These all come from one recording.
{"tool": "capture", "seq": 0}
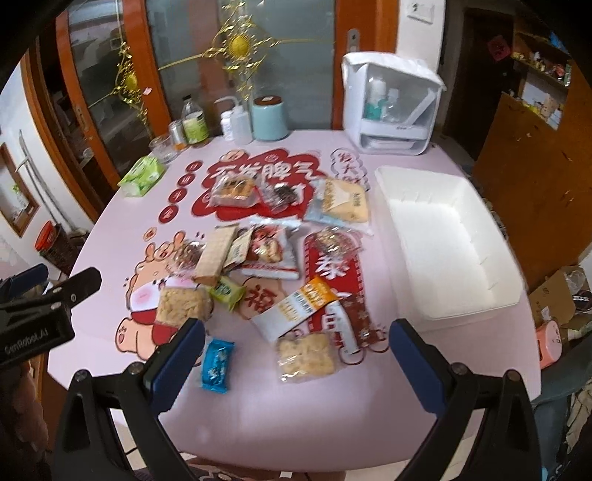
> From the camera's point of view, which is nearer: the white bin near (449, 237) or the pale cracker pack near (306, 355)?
the pale cracker pack
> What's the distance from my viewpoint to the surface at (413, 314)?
26.3 centimetres
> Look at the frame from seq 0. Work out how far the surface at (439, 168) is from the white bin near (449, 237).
31.0 centimetres
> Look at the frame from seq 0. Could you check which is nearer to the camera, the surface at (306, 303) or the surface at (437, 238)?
the surface at (306, 303)
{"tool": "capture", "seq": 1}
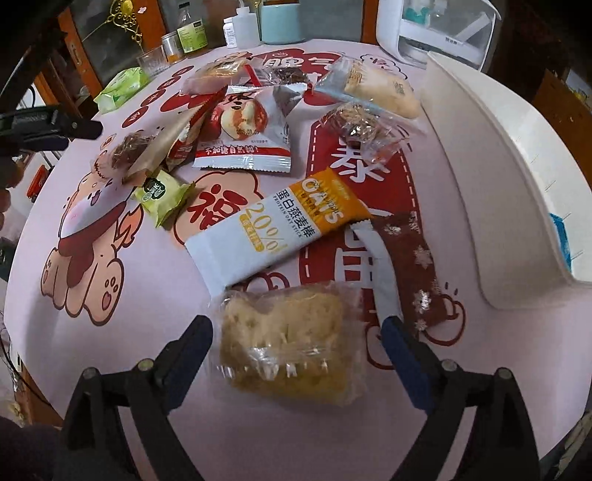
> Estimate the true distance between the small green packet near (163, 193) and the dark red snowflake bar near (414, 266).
20.3 centimetres
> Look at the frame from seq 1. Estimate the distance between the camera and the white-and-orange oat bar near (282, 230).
14.2 centimetres
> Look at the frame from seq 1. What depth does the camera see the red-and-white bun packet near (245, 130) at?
15.2 centimetres
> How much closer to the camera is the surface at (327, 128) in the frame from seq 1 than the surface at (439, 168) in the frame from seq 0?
38.2 centimetres
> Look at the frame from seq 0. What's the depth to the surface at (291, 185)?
51.6 centimetres
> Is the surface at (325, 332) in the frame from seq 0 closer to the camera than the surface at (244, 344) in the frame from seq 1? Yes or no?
no
